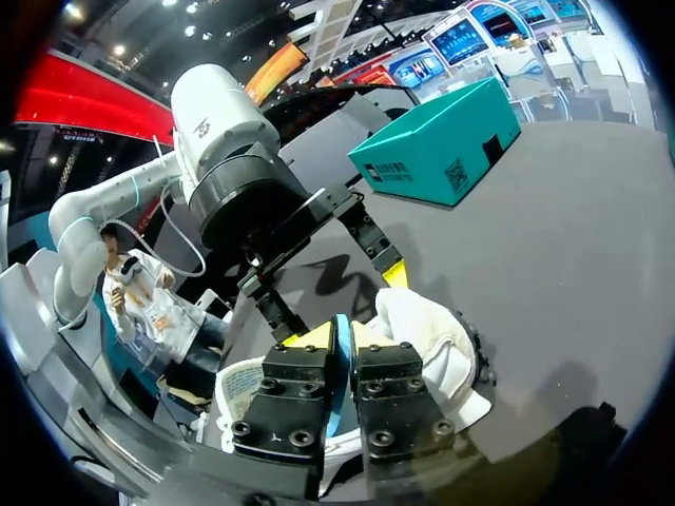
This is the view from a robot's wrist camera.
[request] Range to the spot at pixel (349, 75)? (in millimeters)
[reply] Approximately 5426 millimeters.
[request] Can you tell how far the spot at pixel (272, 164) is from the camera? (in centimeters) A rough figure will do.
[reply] Around 15 centimeters.
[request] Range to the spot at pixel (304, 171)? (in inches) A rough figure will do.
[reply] Looks like 96 inches.
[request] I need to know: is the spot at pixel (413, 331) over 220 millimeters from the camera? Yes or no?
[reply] no
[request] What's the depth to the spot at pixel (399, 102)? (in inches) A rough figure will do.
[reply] Close to 96 inches.
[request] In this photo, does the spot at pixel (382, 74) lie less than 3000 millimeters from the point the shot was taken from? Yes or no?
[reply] no
